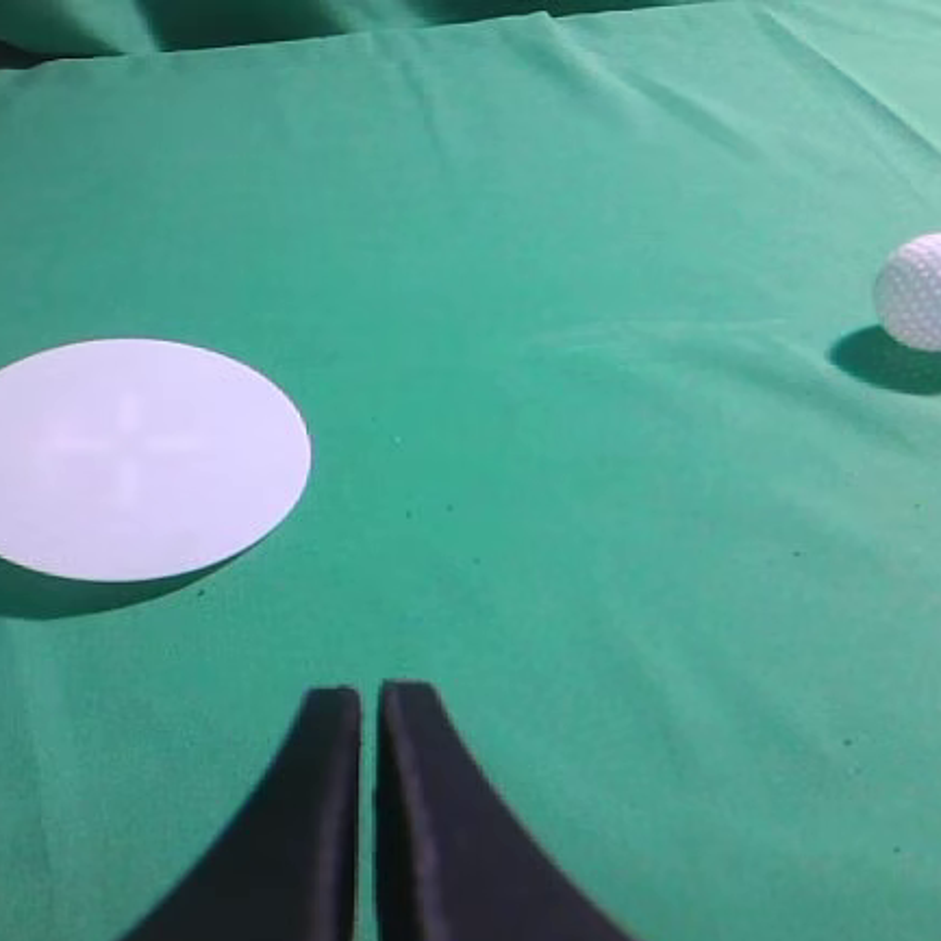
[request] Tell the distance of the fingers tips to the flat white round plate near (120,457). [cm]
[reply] 24.2 centimetres
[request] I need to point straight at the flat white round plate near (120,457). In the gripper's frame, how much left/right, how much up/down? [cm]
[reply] left by 7.9 centimetres, down by 4.3 centimetres
